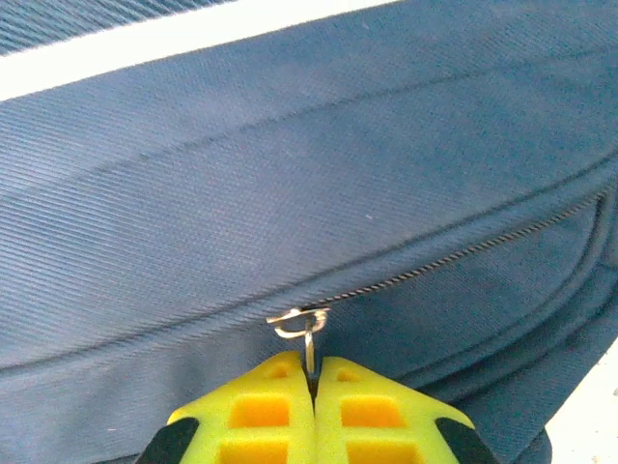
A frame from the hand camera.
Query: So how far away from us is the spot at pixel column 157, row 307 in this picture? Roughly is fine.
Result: approx. 8 centimeters
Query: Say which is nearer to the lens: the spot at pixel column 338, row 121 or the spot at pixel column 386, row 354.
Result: the spot at pixel column 338, row 121
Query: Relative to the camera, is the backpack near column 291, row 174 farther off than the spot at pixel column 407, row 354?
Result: no
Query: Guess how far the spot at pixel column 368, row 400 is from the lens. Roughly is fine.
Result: approx. 7 centimeters
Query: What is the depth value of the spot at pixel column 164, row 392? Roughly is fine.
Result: approx. 10 centimeters
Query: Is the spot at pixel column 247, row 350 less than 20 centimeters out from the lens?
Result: yes
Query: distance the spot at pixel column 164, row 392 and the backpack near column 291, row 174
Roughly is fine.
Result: approx. 7 centimeters
